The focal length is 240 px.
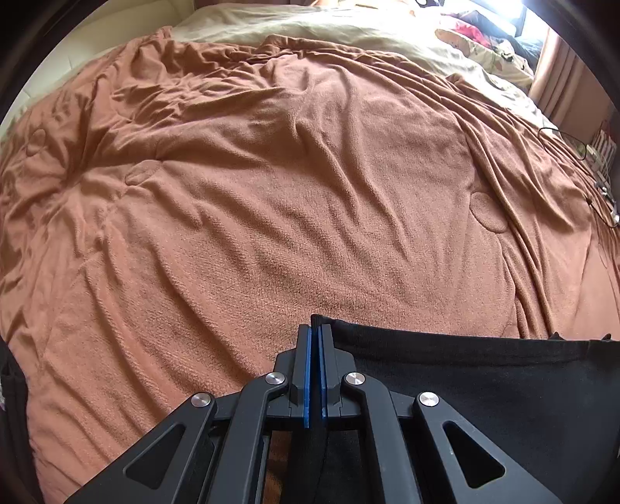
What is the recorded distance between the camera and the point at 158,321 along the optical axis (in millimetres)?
130

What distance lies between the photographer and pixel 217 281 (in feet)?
0.48

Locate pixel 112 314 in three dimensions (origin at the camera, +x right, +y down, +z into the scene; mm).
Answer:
(-143, 33, 126)

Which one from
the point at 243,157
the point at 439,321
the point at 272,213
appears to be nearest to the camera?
the point at 439,321

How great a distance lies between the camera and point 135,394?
10.3cm

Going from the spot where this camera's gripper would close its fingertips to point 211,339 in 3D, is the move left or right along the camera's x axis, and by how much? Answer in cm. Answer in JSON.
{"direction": "left", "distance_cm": 5.8}

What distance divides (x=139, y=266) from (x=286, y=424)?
0.525ft

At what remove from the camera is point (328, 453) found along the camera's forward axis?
0.293 feet

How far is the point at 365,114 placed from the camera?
0.23m

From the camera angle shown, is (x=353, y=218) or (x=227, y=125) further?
(x=227, y=125)

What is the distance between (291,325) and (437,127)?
27.7 centimetres

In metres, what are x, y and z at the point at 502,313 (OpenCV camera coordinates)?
(0.149, 0.035, 0.139)

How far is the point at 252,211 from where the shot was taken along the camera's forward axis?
175 millimetres

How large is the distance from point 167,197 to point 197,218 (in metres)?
0.05

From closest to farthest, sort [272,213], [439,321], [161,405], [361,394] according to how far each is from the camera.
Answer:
[361,394] < [161,405] < [439,321] < [272,213]

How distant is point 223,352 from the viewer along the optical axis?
0.12m

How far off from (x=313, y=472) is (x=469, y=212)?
0.774 feet

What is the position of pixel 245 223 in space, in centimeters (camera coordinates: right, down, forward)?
(-4.8, -3.4, 17.0)

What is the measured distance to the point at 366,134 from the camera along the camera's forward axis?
0.21 metres

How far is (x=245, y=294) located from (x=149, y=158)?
227 mm

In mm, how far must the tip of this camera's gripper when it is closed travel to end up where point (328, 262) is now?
49

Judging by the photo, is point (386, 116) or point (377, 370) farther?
point (386, 116)

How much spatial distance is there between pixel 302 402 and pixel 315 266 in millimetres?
97

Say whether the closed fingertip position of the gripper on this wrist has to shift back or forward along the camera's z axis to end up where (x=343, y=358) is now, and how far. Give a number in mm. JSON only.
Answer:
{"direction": "back", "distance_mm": 39}

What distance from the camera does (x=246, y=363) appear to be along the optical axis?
11.9 cm

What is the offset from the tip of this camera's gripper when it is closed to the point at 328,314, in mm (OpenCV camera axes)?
(10, -8, 10)
